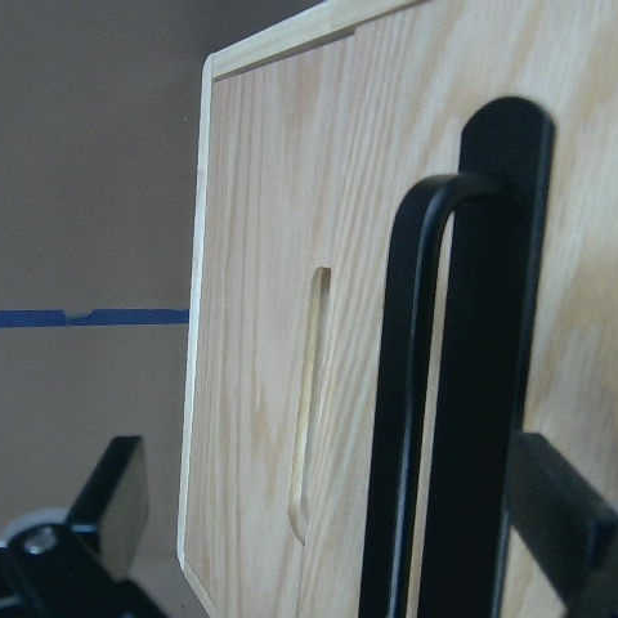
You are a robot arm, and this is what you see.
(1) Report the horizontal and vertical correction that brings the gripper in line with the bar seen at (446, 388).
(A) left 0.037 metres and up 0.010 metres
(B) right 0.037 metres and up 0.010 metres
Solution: B
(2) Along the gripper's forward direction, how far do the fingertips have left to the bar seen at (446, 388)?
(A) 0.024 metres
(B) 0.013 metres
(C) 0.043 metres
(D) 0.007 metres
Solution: A
